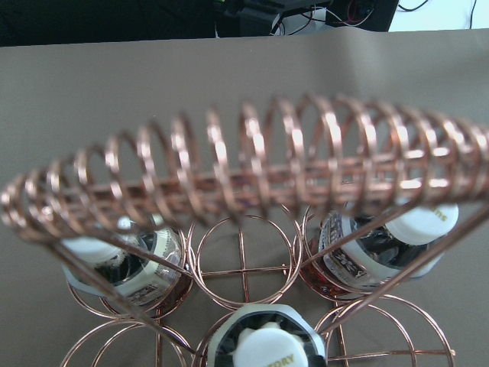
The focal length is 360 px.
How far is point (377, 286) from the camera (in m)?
0.233
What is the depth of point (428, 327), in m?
0.349
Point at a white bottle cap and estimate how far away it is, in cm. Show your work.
Position in the image: (267, 348)
Edge pixels: (238, 344), (303, 344)
Span in the image = 303 - 238 = 65 px
Physical span ≈ 2.9 cm
Depth = focal length * physical span / span in the image = 360 * 2.9 / 65 = 16.1 cm
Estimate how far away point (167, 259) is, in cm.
21.5
